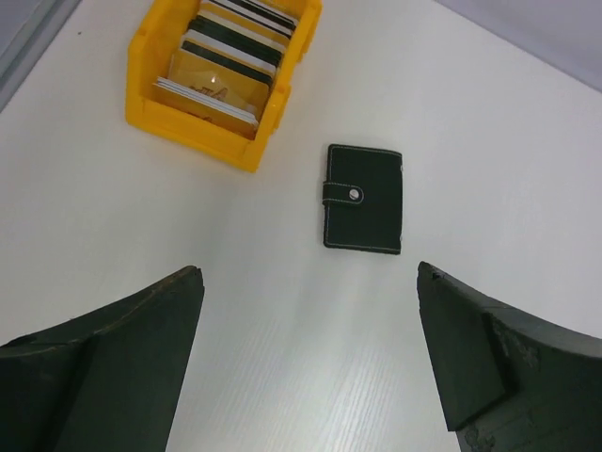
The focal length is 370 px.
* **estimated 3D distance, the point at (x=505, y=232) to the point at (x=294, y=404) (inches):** 11.1
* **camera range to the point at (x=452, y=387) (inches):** 4.3
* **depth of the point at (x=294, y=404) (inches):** 12.6
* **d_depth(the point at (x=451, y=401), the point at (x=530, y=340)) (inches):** 1.5
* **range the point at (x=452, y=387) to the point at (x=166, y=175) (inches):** 11.8
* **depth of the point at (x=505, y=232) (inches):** 15.7
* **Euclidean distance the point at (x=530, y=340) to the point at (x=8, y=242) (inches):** 14.5
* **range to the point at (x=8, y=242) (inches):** 11.8
